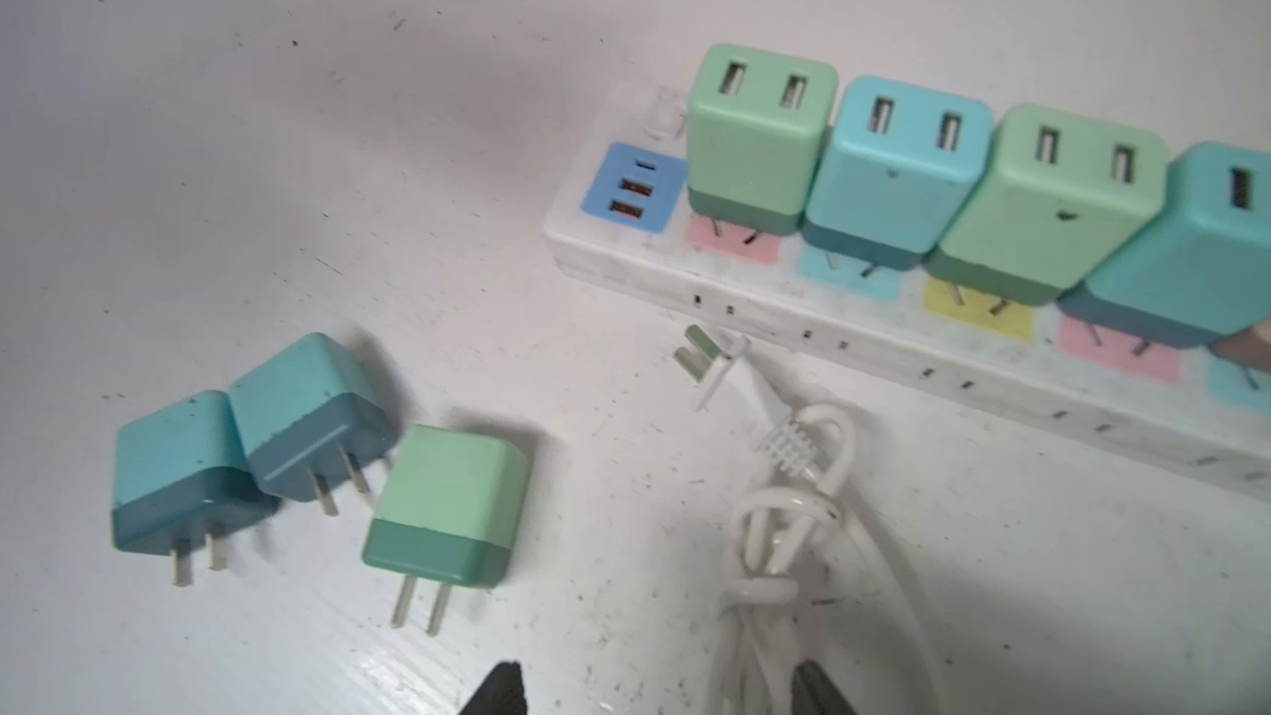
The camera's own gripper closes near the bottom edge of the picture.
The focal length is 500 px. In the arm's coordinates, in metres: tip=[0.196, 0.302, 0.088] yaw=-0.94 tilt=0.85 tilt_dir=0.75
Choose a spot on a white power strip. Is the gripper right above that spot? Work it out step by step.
White power strip: at (1222, 422)
Going straight down, the gripper lands at: (681, 651)
Offset right in the picture ≈ 0.164 m
Offset up in the picture ≈ 0.058 m
Picture right, in the arm's axes = (cos(yaw), sin(yaw)) = (cos(-0.94), sin(-0.94)) = (0.590, -0.808)
Picture up, in the arm's axes = (-sin(yaw), cos(yaw)) = (0.808, 0.590)
Move = offset right × picture right + offset up × picture up = 0.164 × (0.590, -0.808) + 0.058 × (0.808, 0.590) = (0.144, -0.098) m
New position = tip + move = (0.196, 0.302) + (0.144, -0.098) = (0.340, 0.204) m
Length of the move = √(0.144² + (-0.098)²) = 0.174 m
Lined up (within 0.02 m)? 0.174 ≥ 0.02, so no
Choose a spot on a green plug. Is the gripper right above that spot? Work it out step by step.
Green plug: at (446, 516)
Going straight down, the gripper lands at: (681, 651)
Offset right in the picture ≈ -0.072 m
Offset up in the picture ≈ 0.039 m
Picture right, in the arm's axes = (cos(yaw), sin(yaw)) = (cos(-0.94), sin(-0.94)) = (0.590, -0.808)
Picture up, in the arm's axes = (-sin(yaw), cos(yaw)) = (0.808, 0.590)
Move = offset right × picture right + offset up × picture up = -0.072 × (0.590, -0.808) + 0.039 × (0.808, 0.590) = (-0.011, 0.081) m
New position = tip + move = (0.196, 0.302) + (-0.011, 0.081) = (0.185, 0.383) m
Length of the move = √((-0.011)² + 0.081²) = 0.082 m
Lined up (within 0.02 m)? 0.082 ≥ 0.02, so no
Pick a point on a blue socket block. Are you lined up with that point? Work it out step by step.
Blue socket block: at (904, 161)
Going straight down, the gripper lands at: (681, 651)
Offset right in the picture ≈ 0.069 m
Offset up in the picture ≈ 0.116 m
Picture right, in the arm's axes = (cos(yaw), sin(yaw)) = (cos(-0.94), sin(-0.94)) = (0.590, -0.808)
Picture up, in the arm's axes = (-sin(yaw), cos(yaw)) = (0.808, 0.590)
Move = offset right × picture right + offset up × picture up = 0.069 × (0.590, -0.808) + 0.116 × (0.808, 0.590) = (0.134, 0.013) m
New position = tip + move = (0.196, 0.302) + (0.134, 0.013) = (0.330, 0.315) m
Length of the move = √(0.134² + 0.013²) = 0.135 m
Lined up (within 0.02 m)? 0.135 ≥ 0.02, so no
